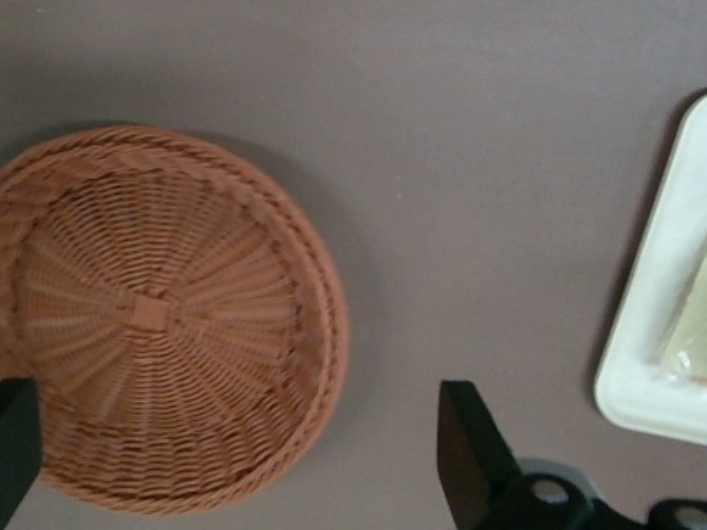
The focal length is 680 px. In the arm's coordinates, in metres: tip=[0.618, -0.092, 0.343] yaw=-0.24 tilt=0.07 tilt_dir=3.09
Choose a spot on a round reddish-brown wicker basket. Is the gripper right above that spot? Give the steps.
Round reddish-brown wicker basket: at (140, 317)
Spot straight below the gripper: (306, 157)
Gap right in the image ≈ -0.125 m
Gap up in the image ≈ -0.121 m
Image right, in the arm's axes = (cos(yaw), sin(yaw)) = (cos(-0.24), sin(-0.24)) = (0.971, -0.238)
Image up, in the arm's axes = (-sin(yaw), cos(yaw)) = (0.238, 0.971)
Move = gap right · image right + gap up · image up = -0.125 · (0.971, -0.238) + (-0.121) · (0.238, 0.971) = (-0.150, -0.088) m
Goal = tip + move = (0.618, -0.092) + (-0.150, -0.088) = (0.468, -0.180) m
Length of the move = √((-0.150)² + (-0.088)²) = 0.174 m
Lined up (within 0.02 m)? 0.174 ≥ 0.02, so no
